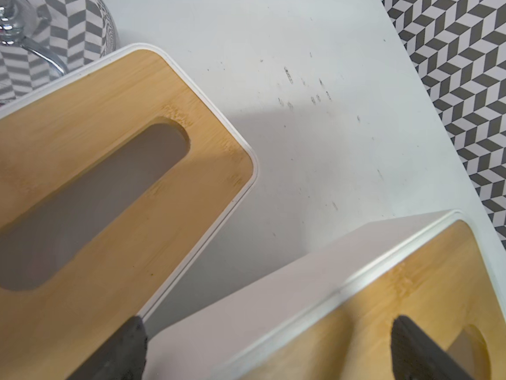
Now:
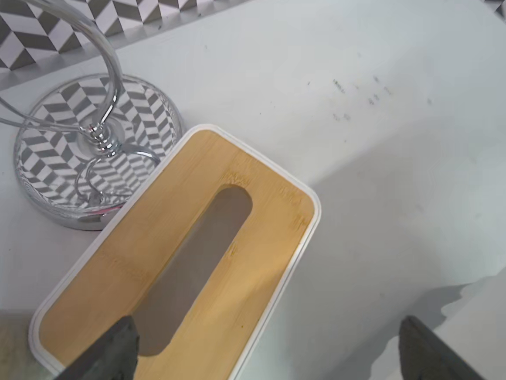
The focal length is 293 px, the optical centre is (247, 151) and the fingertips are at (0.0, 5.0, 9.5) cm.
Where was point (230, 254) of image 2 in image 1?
[153, 193]
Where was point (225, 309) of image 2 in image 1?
[136, 251]
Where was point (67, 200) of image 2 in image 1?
out of view
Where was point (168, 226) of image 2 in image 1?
[81, 140]
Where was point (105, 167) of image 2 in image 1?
out of view
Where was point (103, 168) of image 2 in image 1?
out of view
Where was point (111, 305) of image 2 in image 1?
out of view
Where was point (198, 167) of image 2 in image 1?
[135, 87]
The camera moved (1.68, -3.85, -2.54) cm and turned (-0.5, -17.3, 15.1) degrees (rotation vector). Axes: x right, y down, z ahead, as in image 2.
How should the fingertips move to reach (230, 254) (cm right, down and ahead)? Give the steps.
Match in image 1: (153, 193)
Lens distortion: small, but non-square pixels can throw off triangulation
Depth by eye: about 19.7 cm
Right of the camera: about -1.2 cm
Down from the camera: about 6.5 cm
Offset = (right, down, depth) - fingertips = (-1.2, 6.5, 19.7) - (0.0, 5.0, 9.5) = (-1.2, 1.5, 10.2) cm
Is that point where the fingertips would close? no
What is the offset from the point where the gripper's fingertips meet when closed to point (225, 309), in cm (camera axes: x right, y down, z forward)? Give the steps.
Match in image 1: (136, 251)
Lens distortion: small, but non-square pixels can throw off triangulation
Depth by eye: about 18.4 cm
Right of the camera: about -1.4 cm
Down from the camera: about 9.2 cm
Offset = (right, down, depth) - fingertips = (-1.4, 9.2, 18.4) - (0.0, 5.0, 9.5) = (-1.4, 4.2, 8.9) cm
Is that point where the fingertips would close? no
